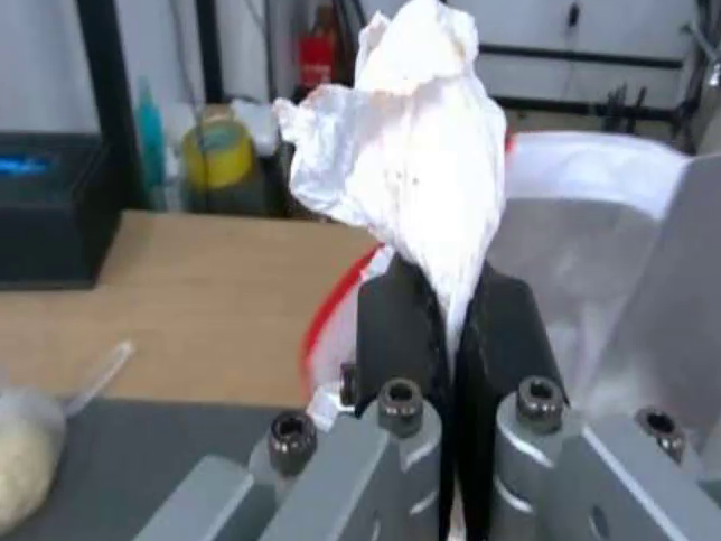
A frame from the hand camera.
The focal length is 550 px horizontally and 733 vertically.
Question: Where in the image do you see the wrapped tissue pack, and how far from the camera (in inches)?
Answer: I can't spot any wrapped tissue pack.

